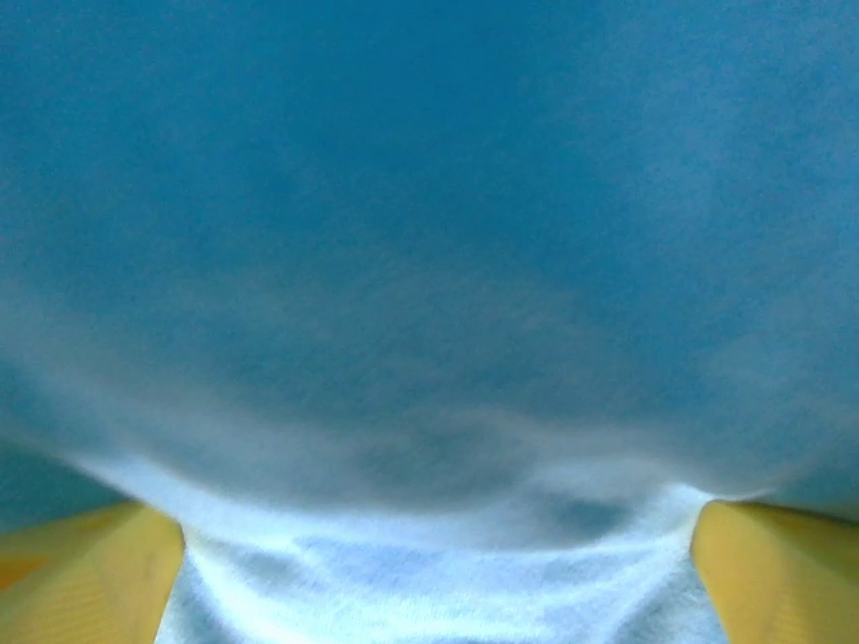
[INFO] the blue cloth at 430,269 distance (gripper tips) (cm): 5.0
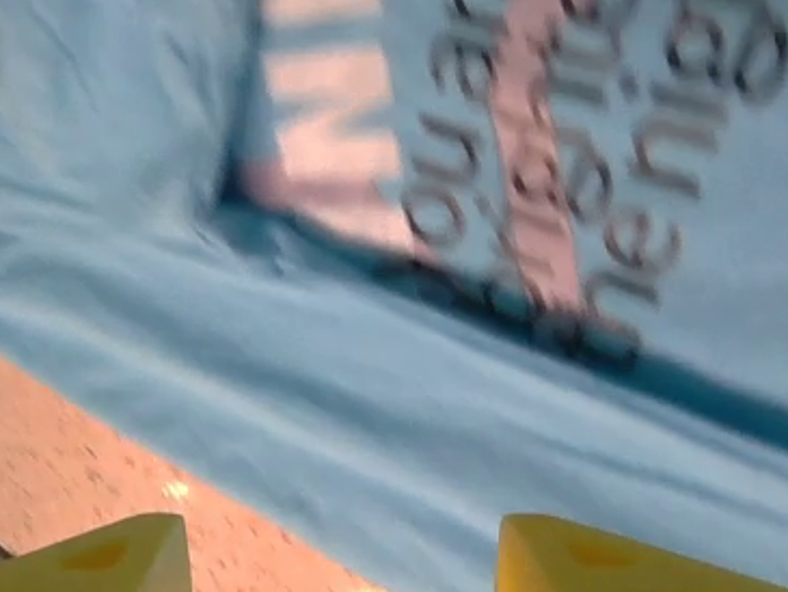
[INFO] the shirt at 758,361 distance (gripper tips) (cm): 10.2
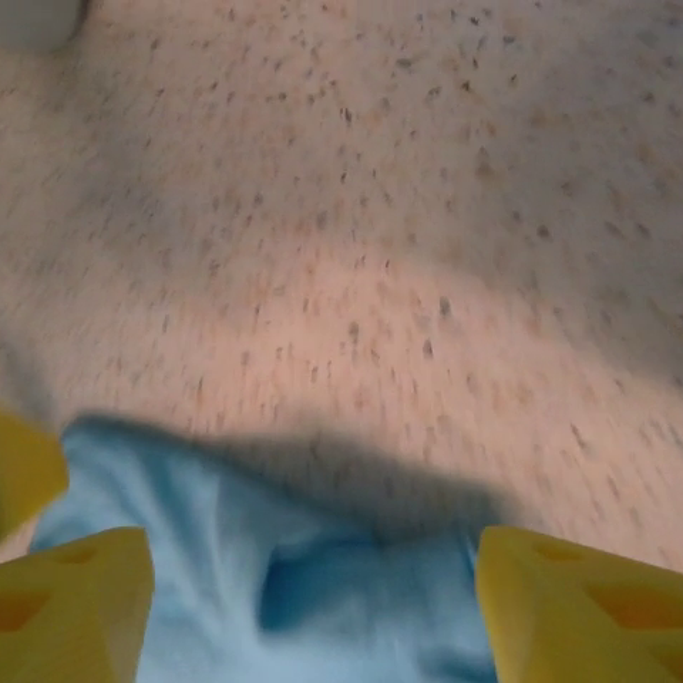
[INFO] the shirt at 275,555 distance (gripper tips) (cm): 5.7
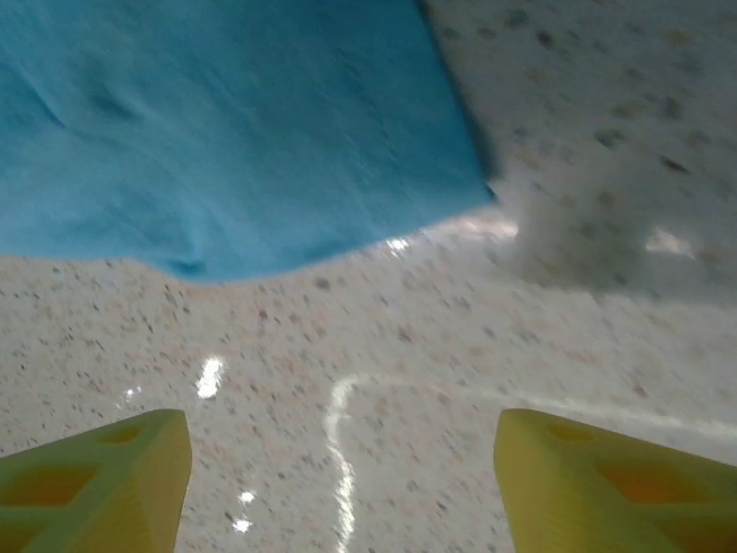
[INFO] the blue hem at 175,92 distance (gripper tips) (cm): 7.6
